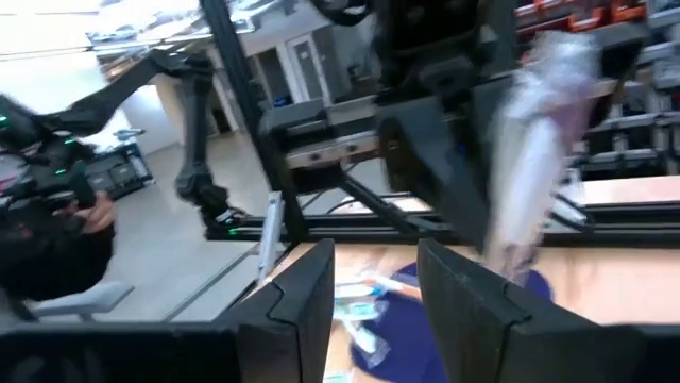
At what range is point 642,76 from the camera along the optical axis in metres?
1.575

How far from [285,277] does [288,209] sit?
1.806 feet

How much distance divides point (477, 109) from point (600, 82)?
0.075m

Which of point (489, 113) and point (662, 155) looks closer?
point (489, 113)

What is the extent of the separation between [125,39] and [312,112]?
550.0 cm

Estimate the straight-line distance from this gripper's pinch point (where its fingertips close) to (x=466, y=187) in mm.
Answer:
58

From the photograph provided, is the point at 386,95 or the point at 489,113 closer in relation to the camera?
the point at 489,113

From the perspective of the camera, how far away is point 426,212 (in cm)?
55.2

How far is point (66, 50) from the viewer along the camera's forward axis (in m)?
4.130

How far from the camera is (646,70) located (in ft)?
5.089

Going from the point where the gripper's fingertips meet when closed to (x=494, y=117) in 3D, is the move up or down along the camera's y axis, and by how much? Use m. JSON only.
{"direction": "up", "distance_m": 0.052}

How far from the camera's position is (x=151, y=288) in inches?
102.57

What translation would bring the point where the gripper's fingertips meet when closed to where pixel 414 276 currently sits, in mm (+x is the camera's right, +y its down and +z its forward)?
(84, 87, 337)

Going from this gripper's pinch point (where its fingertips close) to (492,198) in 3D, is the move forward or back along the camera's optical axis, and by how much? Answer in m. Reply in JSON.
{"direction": "forward", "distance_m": 0.029}

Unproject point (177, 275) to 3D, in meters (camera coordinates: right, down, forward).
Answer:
(-1.275, 0.630, 2.682)

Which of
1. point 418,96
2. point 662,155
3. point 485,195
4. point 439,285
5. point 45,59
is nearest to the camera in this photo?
point 439,285

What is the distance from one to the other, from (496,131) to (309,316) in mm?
121

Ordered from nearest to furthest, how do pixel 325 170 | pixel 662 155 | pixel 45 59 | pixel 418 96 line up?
pixel 418 96 < pixel 325 170 < pixel 662 155 < pixel 45 59

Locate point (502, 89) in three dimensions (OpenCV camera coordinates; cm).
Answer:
(7.1, -4.6, 15.3)

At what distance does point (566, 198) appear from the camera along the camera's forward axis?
464 millimetres

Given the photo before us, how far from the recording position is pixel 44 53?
13.008 ft

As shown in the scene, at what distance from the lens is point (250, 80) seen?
54.2 cm

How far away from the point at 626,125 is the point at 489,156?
2.024 metres

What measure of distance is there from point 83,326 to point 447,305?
0.072m

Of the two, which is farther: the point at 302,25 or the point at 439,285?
the point at 302,25

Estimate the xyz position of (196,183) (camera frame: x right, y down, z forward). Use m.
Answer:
(-0.295, -0.021, 0.700)

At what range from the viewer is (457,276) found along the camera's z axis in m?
0.078
